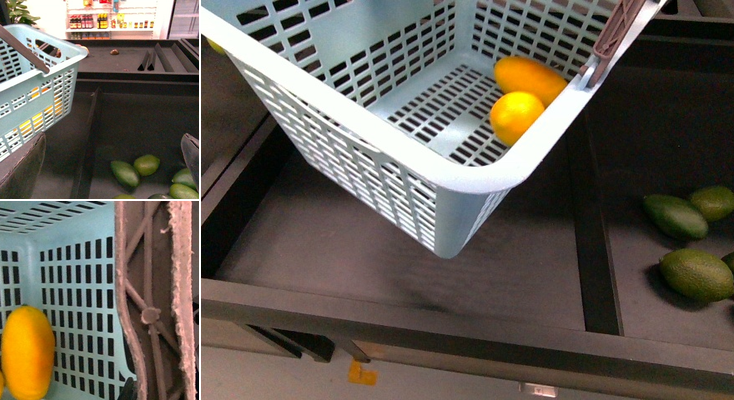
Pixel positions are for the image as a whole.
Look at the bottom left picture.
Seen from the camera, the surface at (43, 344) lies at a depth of 33.6cm.
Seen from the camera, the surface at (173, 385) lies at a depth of 6.6cm.
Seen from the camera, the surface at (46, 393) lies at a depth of 34.9cm.
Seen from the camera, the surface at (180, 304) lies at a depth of 6.4cm.
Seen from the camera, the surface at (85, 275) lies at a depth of 31.4cm.
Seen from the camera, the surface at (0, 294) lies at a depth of 34.9cm.
